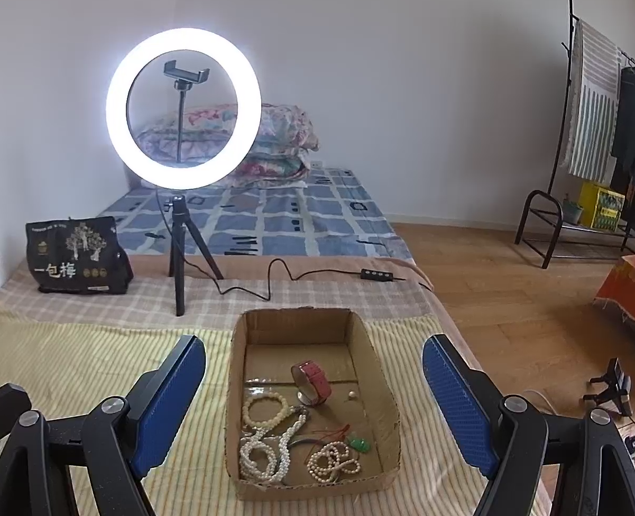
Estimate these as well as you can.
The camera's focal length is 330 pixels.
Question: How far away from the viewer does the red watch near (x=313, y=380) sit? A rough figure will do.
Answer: 35 cm.

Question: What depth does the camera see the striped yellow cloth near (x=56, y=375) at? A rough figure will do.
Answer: 34 cm.

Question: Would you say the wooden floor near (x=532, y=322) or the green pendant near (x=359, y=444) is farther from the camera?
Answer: The wooden floor.

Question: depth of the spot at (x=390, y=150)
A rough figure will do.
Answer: 170 cm.

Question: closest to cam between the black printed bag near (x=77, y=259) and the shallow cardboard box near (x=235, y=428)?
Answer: The shallow cardboard box.

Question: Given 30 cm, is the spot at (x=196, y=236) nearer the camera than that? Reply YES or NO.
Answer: NO.

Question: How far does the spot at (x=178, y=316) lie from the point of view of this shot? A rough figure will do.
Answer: 52 cm.

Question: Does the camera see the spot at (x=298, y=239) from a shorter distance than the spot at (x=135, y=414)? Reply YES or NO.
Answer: NO.

